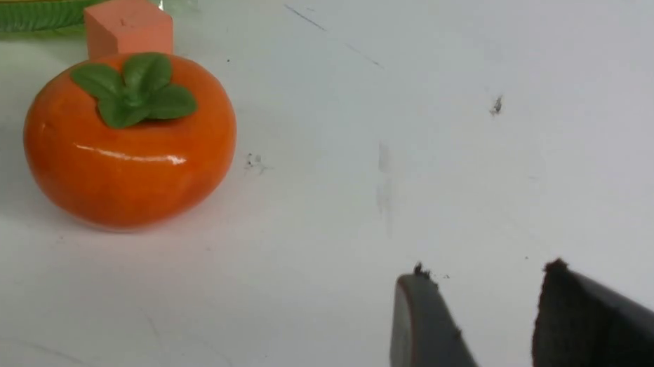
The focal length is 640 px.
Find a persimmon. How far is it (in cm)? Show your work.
Position in the image: (130, 118)
Endpoints: (29, 165), (234, 115)
Apparent size = √((234 − 29)² + (165 − 115)²) = 211 px
Actual size ≈ 8.5 cm
Distance = focal length × actual size / apparent size = 640 × 8.5 / 211 = 25.8 cm
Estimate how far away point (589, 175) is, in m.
0.33
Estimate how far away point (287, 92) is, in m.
0.36
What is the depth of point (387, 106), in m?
0.36
